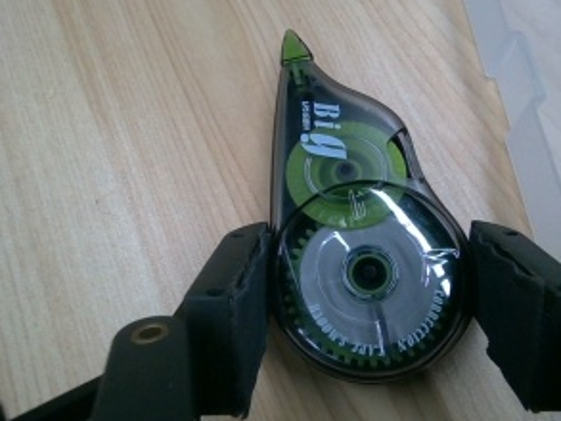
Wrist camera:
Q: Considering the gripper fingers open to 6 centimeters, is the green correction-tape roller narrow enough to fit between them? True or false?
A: true
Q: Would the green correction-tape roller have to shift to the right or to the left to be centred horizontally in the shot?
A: left
